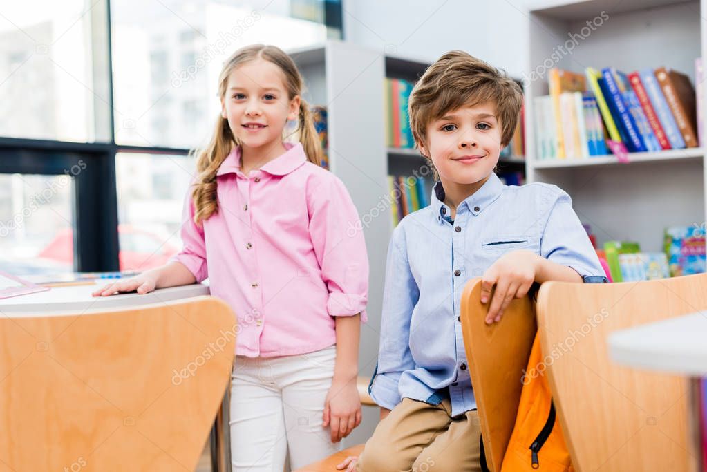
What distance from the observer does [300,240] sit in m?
1.56

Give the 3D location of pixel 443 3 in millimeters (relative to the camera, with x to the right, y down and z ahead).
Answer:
(473, -1226, 3816)

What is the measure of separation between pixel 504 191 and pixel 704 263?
4.46 ft

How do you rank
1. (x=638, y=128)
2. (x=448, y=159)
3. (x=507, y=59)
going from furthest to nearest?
(x=507, y=59) → (x=638, y=128) → (x=448, y=159)

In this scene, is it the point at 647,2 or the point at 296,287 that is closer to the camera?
the point at 296,287

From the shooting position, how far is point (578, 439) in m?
0.95

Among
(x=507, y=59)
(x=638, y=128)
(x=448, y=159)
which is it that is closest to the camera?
(x=448, y=159)

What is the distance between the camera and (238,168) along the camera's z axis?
1.63m

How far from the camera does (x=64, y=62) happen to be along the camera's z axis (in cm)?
269

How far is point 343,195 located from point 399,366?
39cm

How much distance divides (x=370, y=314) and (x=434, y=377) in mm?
1431

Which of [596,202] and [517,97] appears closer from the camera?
[517,97]

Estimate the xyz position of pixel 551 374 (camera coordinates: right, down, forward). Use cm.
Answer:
(25, 18, 92)

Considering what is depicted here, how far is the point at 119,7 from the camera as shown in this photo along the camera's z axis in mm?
2859

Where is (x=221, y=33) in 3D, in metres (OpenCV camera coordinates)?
(-0.60, -0.91, 3.27)

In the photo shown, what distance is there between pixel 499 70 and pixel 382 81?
1391 mm

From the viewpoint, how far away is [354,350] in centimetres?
154

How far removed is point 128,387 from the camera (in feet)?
3.17

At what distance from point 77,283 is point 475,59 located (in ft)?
3.33

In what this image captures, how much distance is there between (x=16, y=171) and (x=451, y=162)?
67.4 inches

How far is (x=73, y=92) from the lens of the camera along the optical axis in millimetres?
2717

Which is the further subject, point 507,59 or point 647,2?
point 507,59

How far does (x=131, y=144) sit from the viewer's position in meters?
2.85
